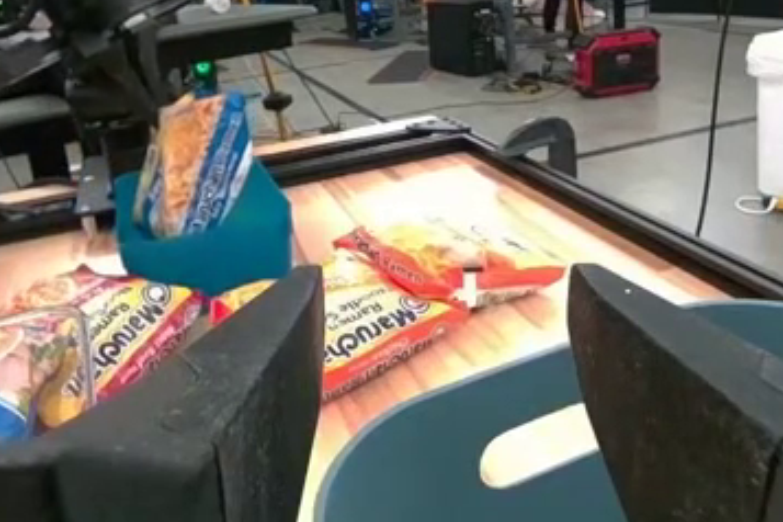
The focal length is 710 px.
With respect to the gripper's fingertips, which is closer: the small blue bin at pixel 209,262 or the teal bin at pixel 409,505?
The teal bin
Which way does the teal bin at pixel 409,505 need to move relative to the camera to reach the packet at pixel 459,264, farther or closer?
Farther
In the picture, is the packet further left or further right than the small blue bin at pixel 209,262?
Right
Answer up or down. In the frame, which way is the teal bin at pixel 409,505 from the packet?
Down
